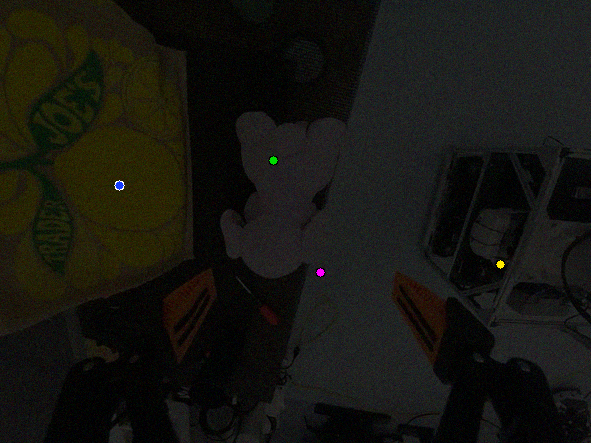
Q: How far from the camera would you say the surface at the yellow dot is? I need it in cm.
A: 76.9 cm
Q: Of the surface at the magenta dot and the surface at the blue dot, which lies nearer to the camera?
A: the surface at the blue dot
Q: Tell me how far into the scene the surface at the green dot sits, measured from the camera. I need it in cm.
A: 32.5 cm
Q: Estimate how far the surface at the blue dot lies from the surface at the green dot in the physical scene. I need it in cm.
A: 25.3 cm
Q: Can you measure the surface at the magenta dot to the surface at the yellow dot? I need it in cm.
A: 78.1 cm
